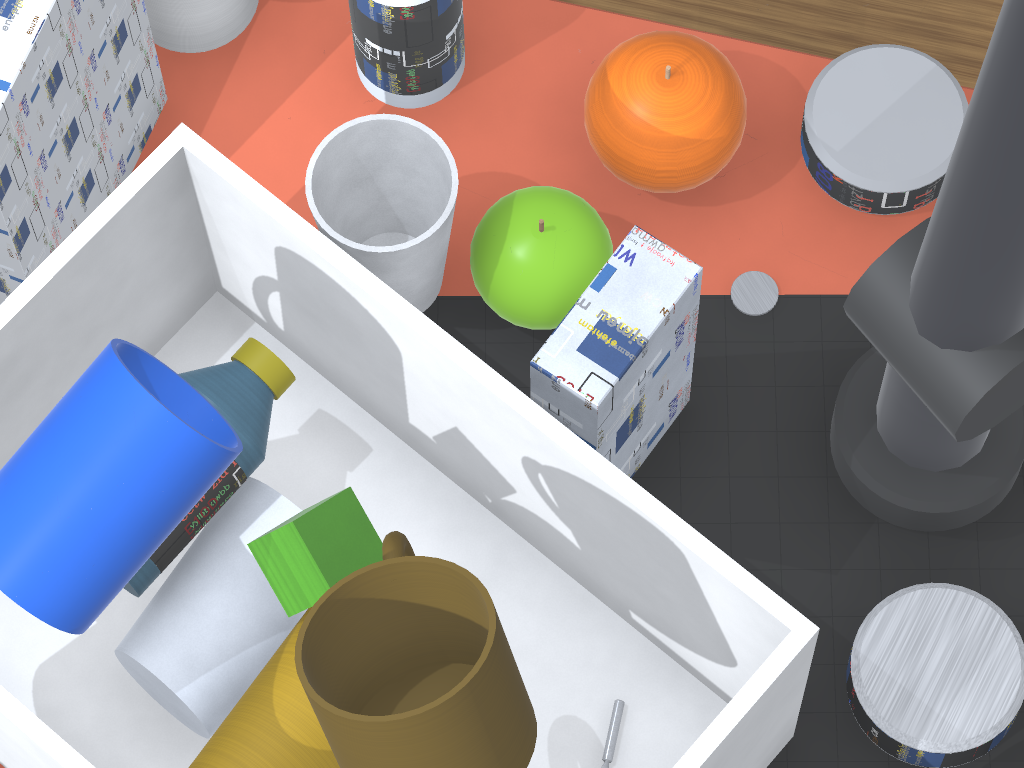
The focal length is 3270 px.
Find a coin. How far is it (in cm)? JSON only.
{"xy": [754, 293], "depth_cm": 167.1}
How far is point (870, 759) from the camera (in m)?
1.580
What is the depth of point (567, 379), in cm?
147.9
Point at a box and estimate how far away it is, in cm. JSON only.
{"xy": [624, 352], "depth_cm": 148.3}
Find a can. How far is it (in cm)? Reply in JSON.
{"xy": [882, 128], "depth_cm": 167.0}
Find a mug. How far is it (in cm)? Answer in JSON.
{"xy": [408, 662], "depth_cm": 146.7}
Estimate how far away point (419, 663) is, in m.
1.469
